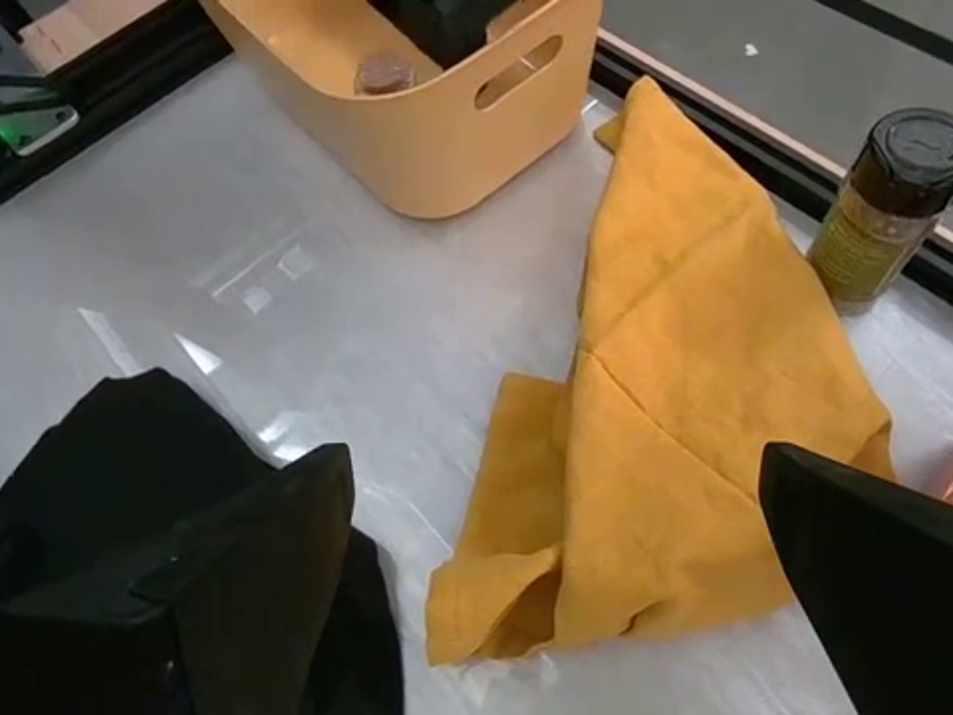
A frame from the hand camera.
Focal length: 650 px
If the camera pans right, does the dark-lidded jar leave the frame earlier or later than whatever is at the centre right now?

Later.

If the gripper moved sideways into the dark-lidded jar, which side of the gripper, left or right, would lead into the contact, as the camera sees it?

Right.

